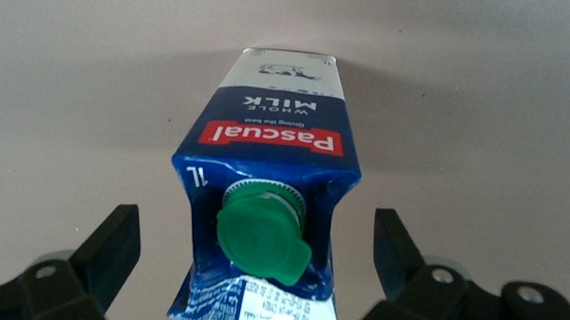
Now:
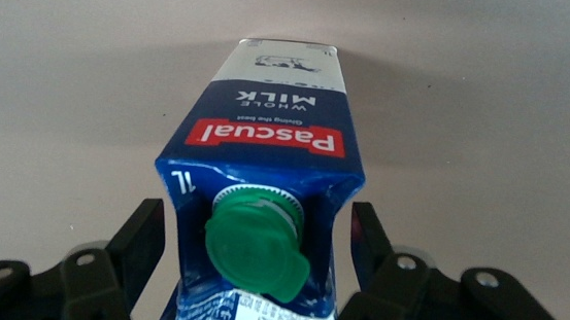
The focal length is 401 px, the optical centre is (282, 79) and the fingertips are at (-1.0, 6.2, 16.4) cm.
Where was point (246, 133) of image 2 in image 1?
[254, 133]
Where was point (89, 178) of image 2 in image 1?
[95, 180]
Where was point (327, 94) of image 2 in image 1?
[327, 100]
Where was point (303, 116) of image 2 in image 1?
[305, 120]
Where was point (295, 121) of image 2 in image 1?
[297, 124]
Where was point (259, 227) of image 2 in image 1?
[266, 217]
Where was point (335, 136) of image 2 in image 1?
[334, 137]
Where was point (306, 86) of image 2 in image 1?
[307, 93]
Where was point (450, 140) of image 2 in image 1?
[444, 147]
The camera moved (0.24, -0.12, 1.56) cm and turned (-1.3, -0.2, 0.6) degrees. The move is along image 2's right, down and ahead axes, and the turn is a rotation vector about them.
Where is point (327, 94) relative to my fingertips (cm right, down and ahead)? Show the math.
Match in image 1: (327, 100)
Lens distortion: small
With the camera's turn undone = (327, 100) rotated by (1.3, 0.2, -0.6) degrees = (329, 90)
Shift in y = 90 - 94 = -4 px, too small to triangulate
Estimated depth ≈ 19.6 cm
Right of the camera = (x - centre x) * depth / focal length = (327 - 282) * 19.6 / 401 = 2.2 cm
Down from the camera = (y - centre y) * depth / focal length = (94 - 79) * 19.6 / 401 = 0.7 cm
From the fingertips = (right, down, depth) - fingertips = (2.2, 0.7, 19.6) - (-1.0, 6.2, 16.4) = (3.2, -5.5, 3.2) cm
If I closed now, would that point be between the fingertips? no
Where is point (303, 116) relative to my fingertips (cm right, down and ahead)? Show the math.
Match in image 1: (305, 120)
Lens distortion: small
With the camera's turn undone = (305, 120) rotated by (1.3, 0.2, -0.6) degrees = (307, 111)
Shift in y = 111 - 116 = -5 px, too small to triangulate
Estimated depth ≈ 16.6 cm
Right of the camera = (x - centre x) * depth / focal length = (303 - 282) * 16.6 / 401 = 0.9 cm
Down from the camera = (y - centre y) * depth / focal length = (116 - 79) * 16.6 / 401 = 1.5 cm
From the fingertips = (right, down, depth) - fingertips = (0.9, 1.5, 16.6) - (-1.0, 6.2, 16.4) = (1.9, -4.7, 0.2) cm
If I closed now, would that point be between the fingertips? no
